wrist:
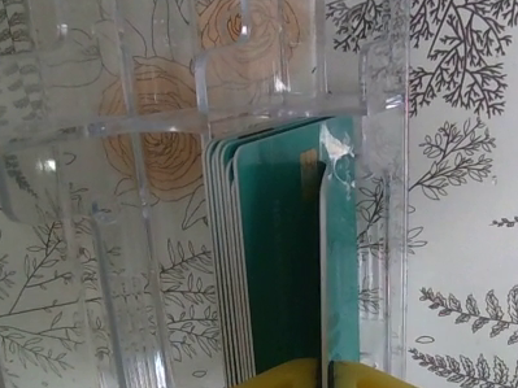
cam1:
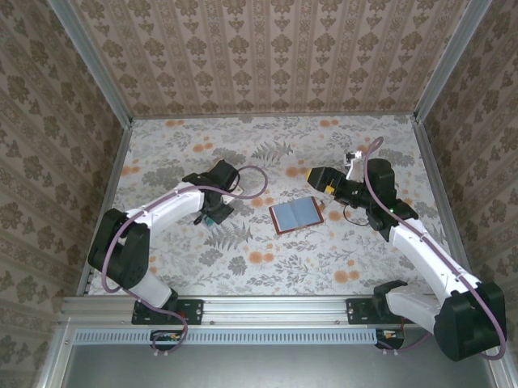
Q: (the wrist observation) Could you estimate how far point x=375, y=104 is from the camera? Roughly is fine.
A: 13 centimeters or so.
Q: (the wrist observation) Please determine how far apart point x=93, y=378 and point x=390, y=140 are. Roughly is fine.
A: Estimated: 14 centimeters.
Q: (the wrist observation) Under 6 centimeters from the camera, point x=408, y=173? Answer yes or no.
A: No
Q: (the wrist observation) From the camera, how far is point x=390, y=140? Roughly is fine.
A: 13 centimeters from the camera.
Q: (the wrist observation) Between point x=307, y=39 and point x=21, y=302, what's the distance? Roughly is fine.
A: 15 centimeters
